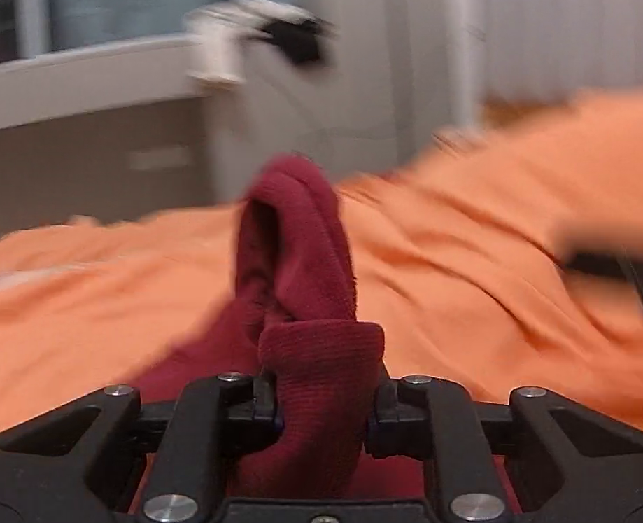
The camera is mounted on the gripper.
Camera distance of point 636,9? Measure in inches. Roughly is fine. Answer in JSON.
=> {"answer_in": 36}
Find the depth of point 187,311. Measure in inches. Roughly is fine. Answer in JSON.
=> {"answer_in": 20}
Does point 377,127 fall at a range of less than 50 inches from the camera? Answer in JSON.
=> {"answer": false}
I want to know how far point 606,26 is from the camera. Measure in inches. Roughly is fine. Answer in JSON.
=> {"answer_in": 40}
